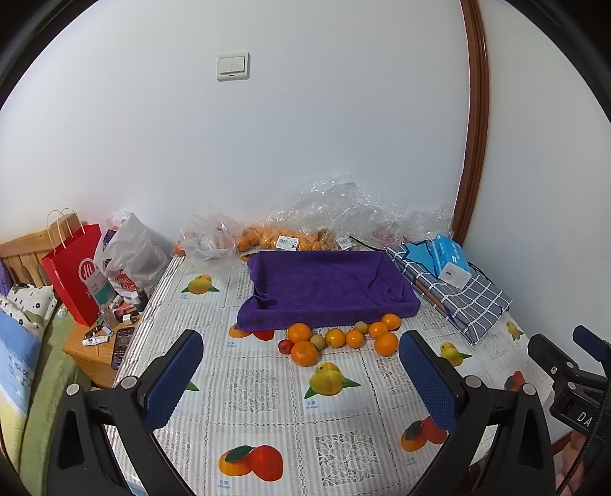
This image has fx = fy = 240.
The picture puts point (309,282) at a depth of 52.4cm.
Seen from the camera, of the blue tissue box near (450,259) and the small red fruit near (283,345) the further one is the blue tissue box.
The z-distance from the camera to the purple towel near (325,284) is 52.5cm.
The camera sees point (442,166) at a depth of 65.7cm.
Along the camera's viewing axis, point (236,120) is 53.8cm out.
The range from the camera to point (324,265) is 58.0cm.
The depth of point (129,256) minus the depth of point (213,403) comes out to 24.9cm.
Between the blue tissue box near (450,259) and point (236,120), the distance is 66.9cm.
